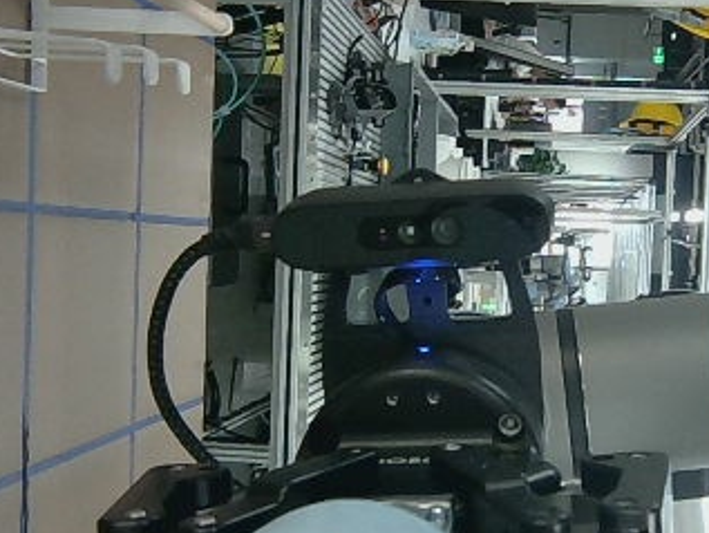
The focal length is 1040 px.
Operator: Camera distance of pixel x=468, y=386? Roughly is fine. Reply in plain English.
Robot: 290 mm, roughly.
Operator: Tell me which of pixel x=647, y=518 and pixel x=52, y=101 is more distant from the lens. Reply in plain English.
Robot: Pixel x=52, y=101.
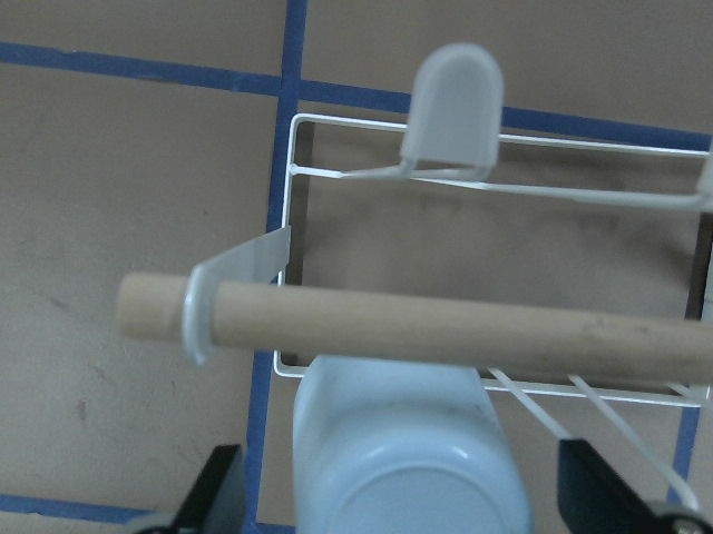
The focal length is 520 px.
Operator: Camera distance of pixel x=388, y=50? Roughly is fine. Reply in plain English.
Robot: 261 mm, roughly.
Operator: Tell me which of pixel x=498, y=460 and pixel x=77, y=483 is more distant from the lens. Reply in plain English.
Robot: Pixel x=77, y=483.
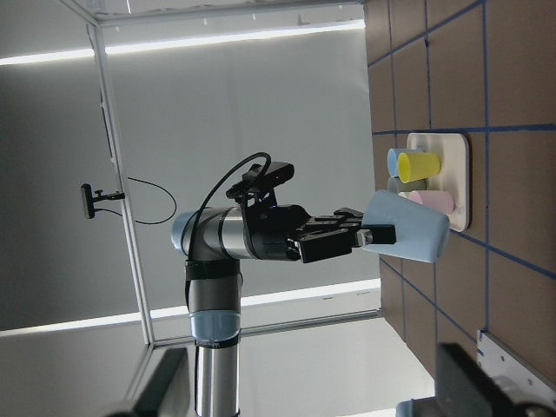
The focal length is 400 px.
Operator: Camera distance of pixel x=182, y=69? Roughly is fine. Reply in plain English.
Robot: 2470 mm, roughly.
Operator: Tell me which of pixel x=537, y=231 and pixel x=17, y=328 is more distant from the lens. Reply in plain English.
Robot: Pixel x=17, y=328.
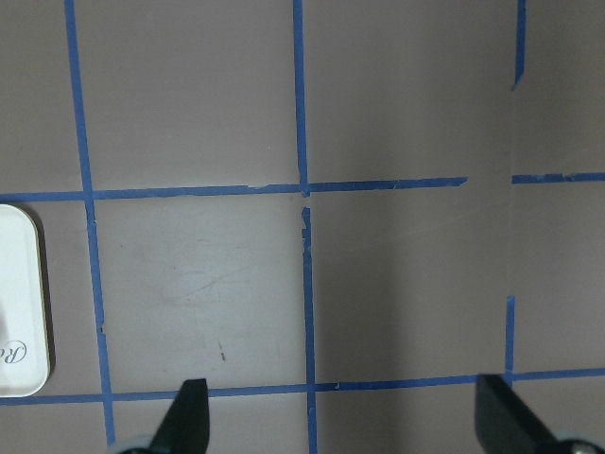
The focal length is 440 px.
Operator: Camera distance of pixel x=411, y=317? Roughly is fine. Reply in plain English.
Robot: 522 mm, roughly.
